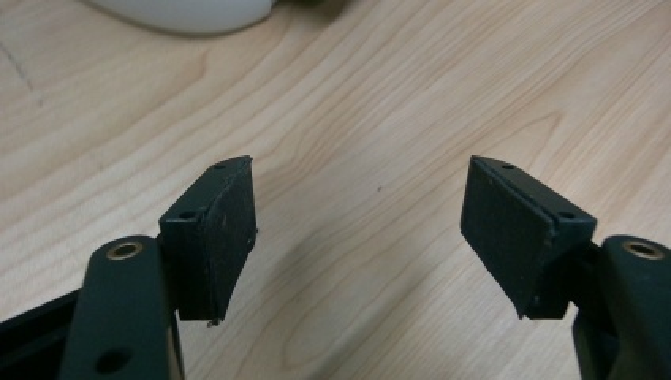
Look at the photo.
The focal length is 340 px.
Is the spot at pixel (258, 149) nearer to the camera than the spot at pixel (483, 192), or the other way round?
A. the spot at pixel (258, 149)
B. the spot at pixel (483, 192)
B
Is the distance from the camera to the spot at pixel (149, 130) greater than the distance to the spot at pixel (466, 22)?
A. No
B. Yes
A
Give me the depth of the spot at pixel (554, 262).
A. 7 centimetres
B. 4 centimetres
A
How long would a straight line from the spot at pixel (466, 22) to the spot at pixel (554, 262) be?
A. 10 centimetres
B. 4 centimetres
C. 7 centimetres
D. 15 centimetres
D
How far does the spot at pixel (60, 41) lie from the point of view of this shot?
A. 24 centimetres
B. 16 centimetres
B
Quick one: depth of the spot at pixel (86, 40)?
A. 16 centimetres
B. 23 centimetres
A
